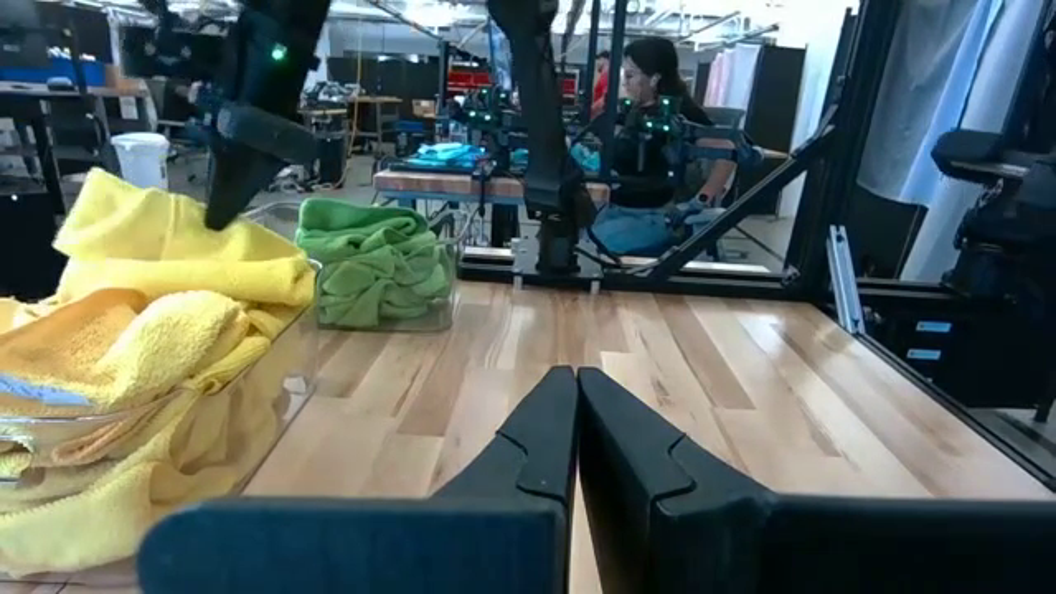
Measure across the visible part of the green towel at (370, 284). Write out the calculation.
True size ≈ 13.5 cm
Opposite edges: (365, 328), (381, 208)
Apparent size = √((381 − 365)² + (328 − 208)²) = 121 px
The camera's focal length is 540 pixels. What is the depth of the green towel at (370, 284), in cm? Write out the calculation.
Distance = focal length × true size ÷ apparent size = 540 × 13.5 ÷ 121 = 60.2 cm
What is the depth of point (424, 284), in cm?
60.6
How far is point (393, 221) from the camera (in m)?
0.596
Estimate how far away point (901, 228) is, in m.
2.809
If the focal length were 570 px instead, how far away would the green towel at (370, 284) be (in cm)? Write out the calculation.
Distance = focal length × true size ÷ apparent size = 570 × 13.5 ÷ 121 = 63.6 cm
